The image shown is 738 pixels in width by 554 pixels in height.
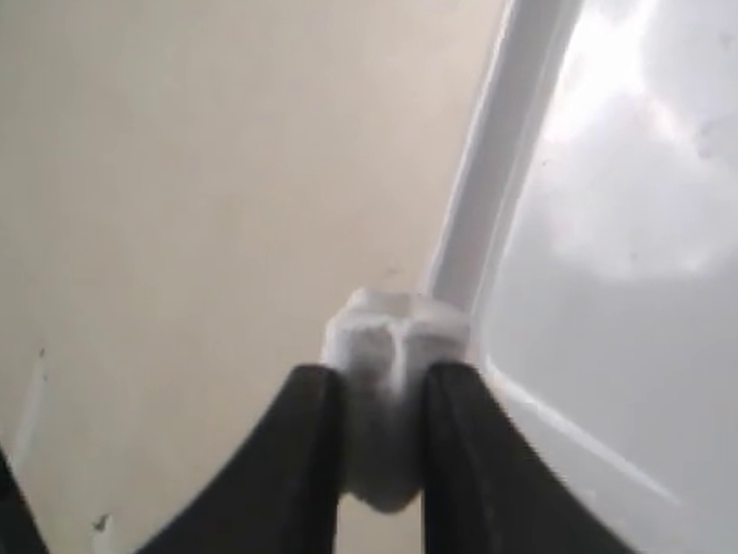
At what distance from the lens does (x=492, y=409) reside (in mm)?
104

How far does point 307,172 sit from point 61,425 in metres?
0.230

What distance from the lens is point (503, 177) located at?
0.240m

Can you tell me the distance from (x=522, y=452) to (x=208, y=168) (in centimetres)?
29.1

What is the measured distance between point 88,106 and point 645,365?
0.347 meters

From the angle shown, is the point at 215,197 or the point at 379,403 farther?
the point at 215,197

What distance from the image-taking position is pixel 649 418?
0.675 feet

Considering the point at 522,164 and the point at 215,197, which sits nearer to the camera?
the point at 522,164

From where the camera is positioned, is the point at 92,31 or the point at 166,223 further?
the point at 92,31

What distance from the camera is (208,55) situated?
14.63 inches

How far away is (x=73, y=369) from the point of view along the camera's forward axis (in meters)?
0.459

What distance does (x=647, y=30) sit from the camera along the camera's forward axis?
20.8 centimetres

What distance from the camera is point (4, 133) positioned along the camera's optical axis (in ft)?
1.827

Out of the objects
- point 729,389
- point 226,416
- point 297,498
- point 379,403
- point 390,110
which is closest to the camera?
point 297,498

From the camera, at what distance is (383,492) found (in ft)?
0.392

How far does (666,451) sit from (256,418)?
16.9cm

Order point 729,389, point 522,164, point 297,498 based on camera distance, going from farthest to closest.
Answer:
point 522,164 > point 729,389 > point 297,498

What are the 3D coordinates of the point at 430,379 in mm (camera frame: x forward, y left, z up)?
(113, -8, -13)

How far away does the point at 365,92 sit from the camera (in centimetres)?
29.1

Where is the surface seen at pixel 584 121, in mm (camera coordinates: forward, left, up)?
(221, -54, 39)

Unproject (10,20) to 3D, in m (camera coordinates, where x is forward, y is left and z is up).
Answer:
(0.565, 0.227, 0.162)

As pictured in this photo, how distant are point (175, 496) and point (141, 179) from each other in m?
0.140

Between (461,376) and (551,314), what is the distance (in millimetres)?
120
